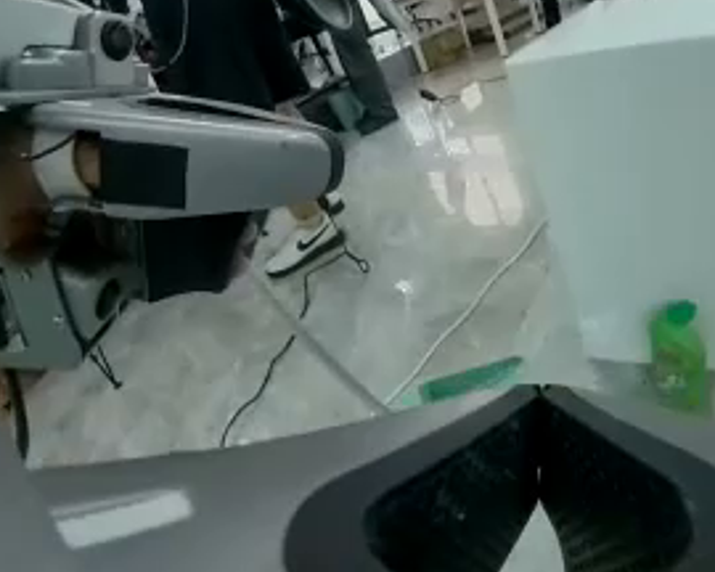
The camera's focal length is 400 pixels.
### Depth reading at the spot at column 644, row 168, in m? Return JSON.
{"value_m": 0.339}

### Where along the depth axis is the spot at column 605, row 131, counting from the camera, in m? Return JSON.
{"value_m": 0.343}

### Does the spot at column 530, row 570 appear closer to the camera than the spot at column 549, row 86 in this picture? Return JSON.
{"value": false}

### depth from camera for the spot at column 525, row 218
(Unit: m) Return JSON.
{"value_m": 1.036}

